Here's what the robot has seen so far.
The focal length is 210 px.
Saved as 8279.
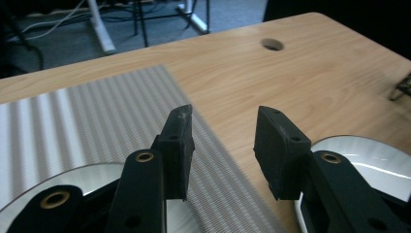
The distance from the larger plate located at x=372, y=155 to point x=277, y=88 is 160 millimeters.
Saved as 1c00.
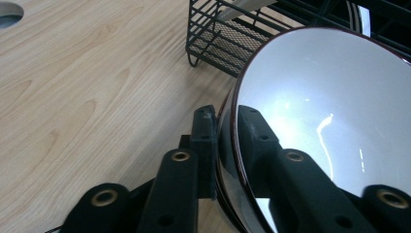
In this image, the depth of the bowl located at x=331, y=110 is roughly 158 millimeters.
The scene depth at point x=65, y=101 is 199 millimeters.
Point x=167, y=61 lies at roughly 241 millimeters from the camera.
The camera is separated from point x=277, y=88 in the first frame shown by 349 millimeters.
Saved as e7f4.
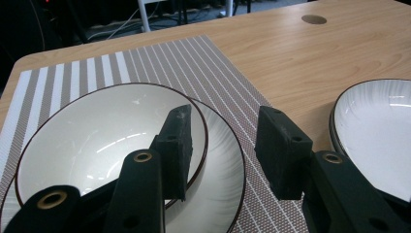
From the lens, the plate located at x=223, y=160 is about 189 millimeters away.
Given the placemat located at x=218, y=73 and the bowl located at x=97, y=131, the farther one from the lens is the placemat.
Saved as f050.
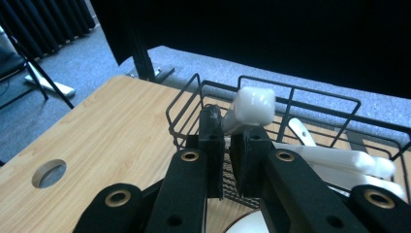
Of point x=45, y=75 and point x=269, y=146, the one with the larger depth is point x=45, y=75.
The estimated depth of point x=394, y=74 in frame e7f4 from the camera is 299 millimeters.
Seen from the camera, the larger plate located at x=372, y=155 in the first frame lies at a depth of 242 millimeters.
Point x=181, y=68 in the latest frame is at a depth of 1575 millimeters.
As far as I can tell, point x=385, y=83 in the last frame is 943 millimeters from the camera.
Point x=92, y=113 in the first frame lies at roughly 278 millimeters from the camera.
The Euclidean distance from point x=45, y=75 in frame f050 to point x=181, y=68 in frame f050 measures 822 millimeters.
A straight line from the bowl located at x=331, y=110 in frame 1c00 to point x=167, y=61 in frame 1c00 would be 172 millimeters long.
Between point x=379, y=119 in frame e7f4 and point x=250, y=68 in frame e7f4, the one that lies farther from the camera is point x=250, y=68 in frame e7f4.
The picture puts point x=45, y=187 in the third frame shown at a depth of 124 millimeters.
